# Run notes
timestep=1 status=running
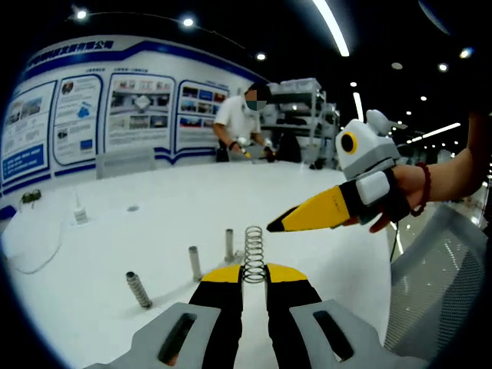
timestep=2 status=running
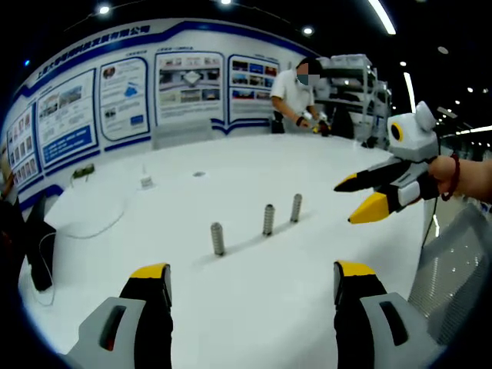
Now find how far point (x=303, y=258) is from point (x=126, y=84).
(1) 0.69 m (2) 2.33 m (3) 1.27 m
2
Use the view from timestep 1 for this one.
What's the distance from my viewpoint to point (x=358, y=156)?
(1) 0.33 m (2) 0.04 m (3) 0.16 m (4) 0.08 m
3
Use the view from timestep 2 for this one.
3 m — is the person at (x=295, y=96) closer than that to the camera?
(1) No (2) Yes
2
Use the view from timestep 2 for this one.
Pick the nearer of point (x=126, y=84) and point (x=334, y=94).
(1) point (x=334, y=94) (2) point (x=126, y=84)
2
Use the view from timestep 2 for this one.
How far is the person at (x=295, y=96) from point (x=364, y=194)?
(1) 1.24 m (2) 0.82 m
1
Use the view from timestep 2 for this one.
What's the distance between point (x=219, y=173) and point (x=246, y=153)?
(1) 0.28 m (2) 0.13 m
1
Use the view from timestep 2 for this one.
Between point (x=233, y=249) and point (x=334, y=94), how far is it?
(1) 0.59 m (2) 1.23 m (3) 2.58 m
3
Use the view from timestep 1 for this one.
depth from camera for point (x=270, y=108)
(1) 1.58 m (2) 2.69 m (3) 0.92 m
2
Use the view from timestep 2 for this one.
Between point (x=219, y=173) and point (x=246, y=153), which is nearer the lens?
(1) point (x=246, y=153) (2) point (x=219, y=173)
2
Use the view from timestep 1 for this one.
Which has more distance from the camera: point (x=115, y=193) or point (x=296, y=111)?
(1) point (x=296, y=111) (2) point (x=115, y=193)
1
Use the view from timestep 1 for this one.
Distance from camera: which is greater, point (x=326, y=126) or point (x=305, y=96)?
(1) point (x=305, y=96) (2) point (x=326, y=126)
2
